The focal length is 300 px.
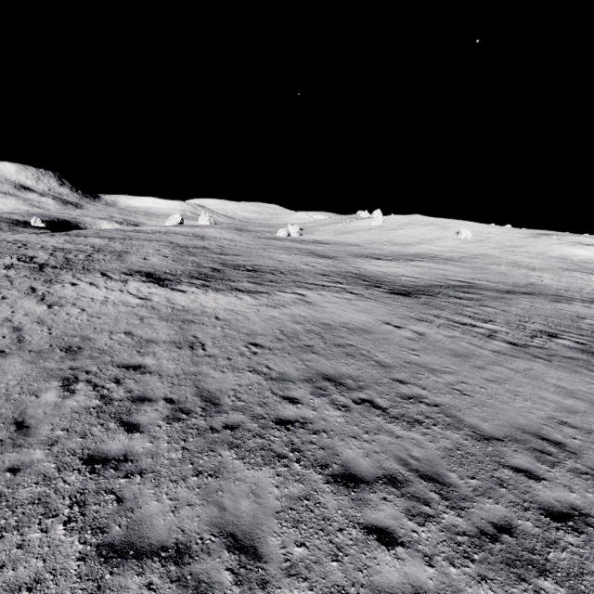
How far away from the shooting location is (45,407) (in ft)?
24.5

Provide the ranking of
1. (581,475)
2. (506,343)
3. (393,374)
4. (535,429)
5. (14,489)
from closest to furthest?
(14,489)
(581,475)
(535,429)
(393,374)
(506,343)

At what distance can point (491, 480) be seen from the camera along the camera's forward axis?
6.47 metres

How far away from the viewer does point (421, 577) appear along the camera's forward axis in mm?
4520

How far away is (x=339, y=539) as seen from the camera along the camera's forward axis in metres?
4.96

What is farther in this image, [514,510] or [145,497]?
[514,510]

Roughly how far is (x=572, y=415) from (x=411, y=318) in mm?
9254

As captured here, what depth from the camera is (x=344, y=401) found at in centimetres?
891

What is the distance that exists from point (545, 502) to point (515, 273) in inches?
1835

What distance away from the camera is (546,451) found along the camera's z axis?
752 cm

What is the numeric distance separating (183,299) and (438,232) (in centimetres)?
7396

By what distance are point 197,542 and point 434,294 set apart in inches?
1005

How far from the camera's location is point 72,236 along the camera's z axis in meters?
42.6

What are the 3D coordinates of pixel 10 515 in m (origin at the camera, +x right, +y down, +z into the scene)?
(-4.70, 3.59, 4.88)

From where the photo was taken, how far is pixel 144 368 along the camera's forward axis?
32.0ft

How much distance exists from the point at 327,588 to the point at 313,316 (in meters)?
12.8

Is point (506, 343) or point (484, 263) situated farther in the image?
point (484, 263)

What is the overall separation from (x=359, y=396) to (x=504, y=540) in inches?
178

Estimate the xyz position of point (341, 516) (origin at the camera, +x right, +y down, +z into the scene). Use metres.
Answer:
(0.80, 3.96, 5.36)

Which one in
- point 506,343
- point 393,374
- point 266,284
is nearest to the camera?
point 393,374

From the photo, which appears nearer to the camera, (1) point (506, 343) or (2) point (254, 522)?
(2) point (254, 522)

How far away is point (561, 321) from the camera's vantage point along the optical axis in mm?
20578

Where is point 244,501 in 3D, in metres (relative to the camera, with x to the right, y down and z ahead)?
(-0.97, 3.78, 5.48)
